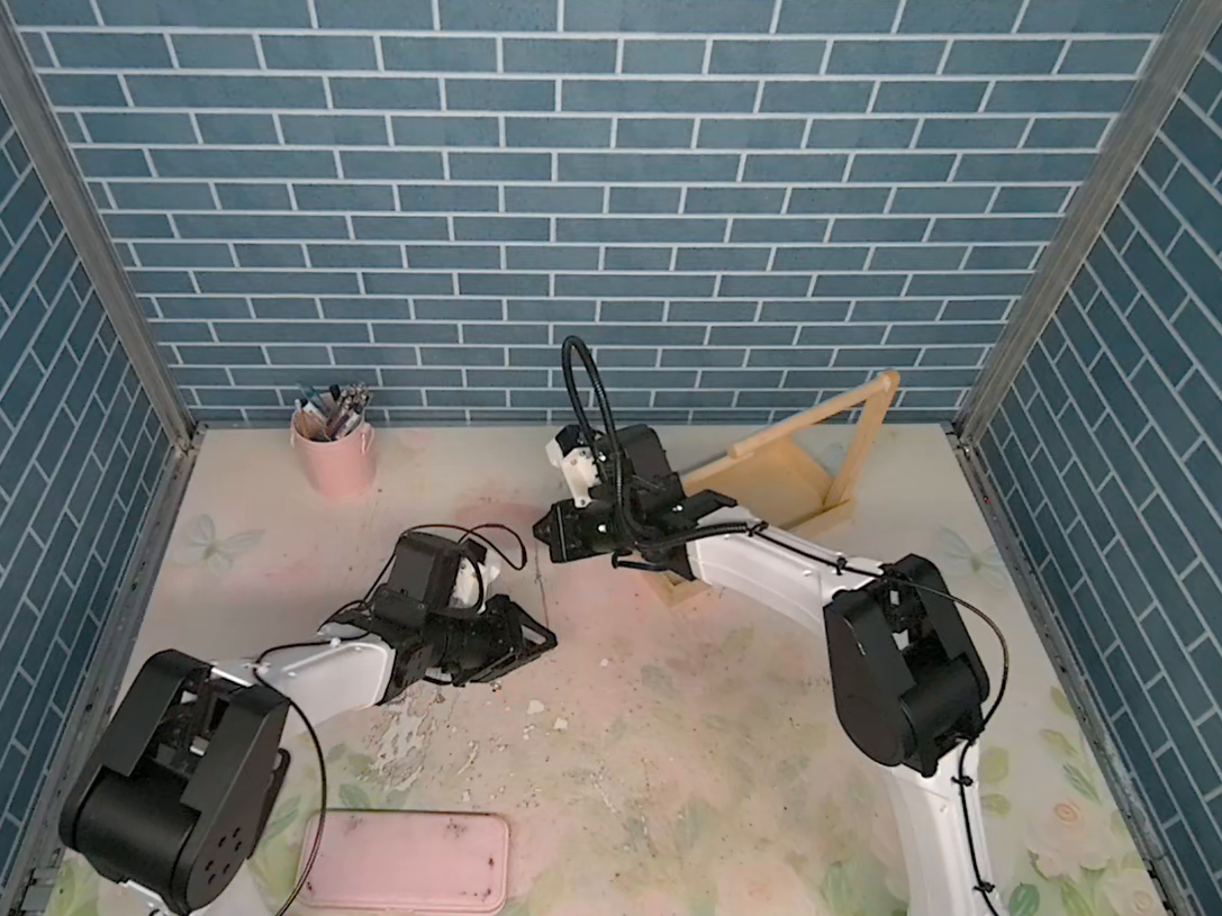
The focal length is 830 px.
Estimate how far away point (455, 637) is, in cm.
80.1
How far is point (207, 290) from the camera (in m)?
1.090
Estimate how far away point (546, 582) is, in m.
1.060
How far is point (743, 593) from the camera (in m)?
0.703
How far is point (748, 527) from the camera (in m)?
0.694
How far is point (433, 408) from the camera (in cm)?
125.2
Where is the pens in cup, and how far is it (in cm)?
(338, 410), 102.1 cm
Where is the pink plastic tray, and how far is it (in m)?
(354, 861), 0.821 m
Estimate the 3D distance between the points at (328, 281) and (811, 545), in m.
0.719
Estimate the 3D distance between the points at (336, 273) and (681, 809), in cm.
76.9
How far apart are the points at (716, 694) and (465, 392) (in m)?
0.561
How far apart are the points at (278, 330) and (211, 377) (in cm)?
14.4
